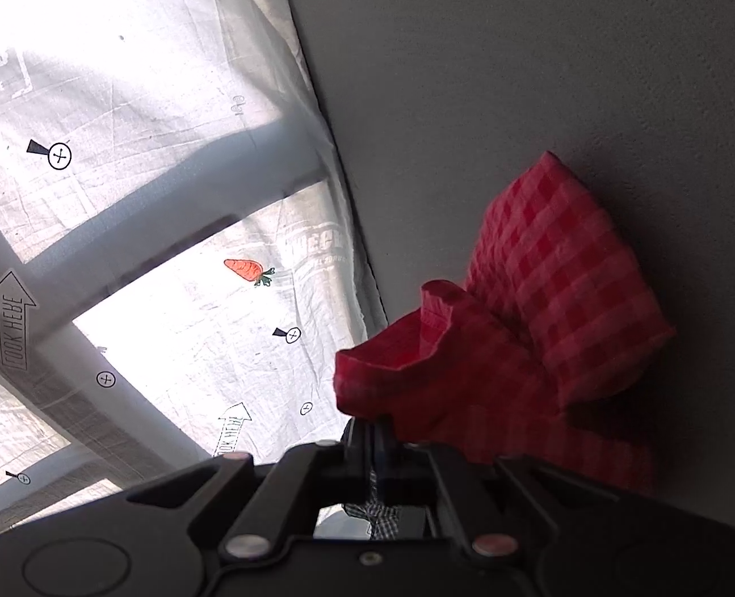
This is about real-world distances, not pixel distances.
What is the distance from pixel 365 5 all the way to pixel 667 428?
10.65 inches

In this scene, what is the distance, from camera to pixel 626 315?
101 millimetres

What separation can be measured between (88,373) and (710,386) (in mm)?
569

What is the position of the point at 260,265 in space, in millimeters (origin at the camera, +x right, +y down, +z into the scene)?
(-125, -39, 482)

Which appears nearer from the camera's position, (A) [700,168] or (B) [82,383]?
(A) [700,168]

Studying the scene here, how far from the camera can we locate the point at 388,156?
299 millimetres

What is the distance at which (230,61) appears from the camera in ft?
1.105

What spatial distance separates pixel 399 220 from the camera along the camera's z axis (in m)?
0.347

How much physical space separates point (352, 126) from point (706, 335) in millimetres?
303

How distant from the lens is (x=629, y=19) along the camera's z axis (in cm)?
8.1

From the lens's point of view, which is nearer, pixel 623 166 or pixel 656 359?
pixel 623 166

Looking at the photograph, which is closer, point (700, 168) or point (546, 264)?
point (700, 168)

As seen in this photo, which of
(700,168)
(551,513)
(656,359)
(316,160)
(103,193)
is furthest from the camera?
(316,160)

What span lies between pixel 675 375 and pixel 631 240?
0.056m

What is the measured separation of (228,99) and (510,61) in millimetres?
303

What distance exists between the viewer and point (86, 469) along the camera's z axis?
52.0 centimetres

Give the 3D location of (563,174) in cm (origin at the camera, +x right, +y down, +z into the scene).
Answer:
(6.2, -4.0, 12.0)

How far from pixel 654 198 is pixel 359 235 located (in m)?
0.400

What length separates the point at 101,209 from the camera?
350mm

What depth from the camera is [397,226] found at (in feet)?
1.173

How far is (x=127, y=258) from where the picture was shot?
1.280 feet

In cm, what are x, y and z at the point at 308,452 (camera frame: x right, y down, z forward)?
(-1.4, 3.5, 9.2)

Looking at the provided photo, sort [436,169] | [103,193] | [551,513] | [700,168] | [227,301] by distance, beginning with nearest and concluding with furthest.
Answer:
1. [551,513]
2. [700,168]
3. [436,169]
4. [103,193]
5. [227,301]
